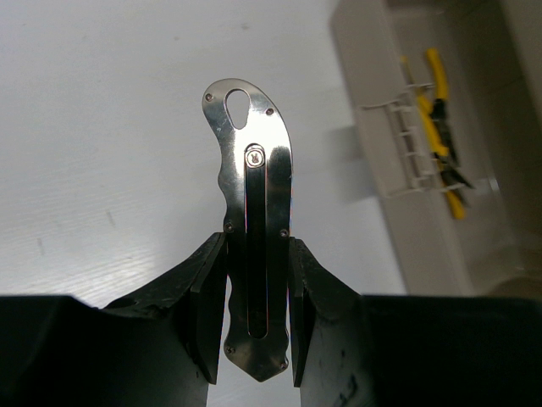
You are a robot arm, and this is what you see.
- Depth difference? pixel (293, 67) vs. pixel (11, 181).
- 9.6 cm.
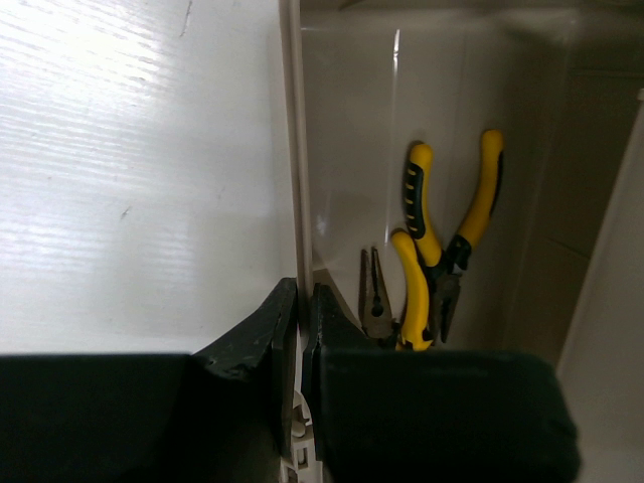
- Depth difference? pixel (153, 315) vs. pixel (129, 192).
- 3.4 cm.
